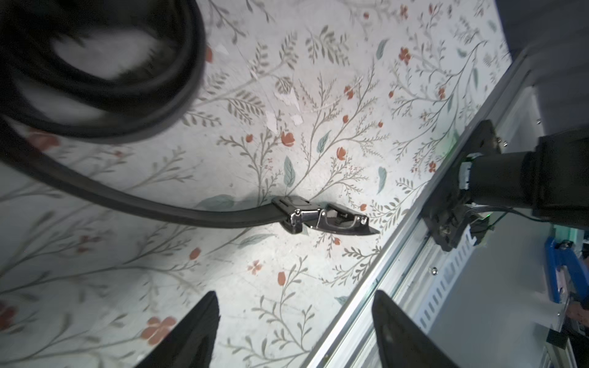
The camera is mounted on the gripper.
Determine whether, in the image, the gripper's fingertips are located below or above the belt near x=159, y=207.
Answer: below
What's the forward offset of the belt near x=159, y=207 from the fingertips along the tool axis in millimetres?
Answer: 49 mm
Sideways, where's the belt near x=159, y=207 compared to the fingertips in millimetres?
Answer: left 86 mm
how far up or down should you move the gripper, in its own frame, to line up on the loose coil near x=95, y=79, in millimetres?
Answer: up 85 mm
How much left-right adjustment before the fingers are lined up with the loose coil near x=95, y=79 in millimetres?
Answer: left 114 mm
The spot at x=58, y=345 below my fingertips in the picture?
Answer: yes
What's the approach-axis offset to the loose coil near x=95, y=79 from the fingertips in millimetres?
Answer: 69 mm
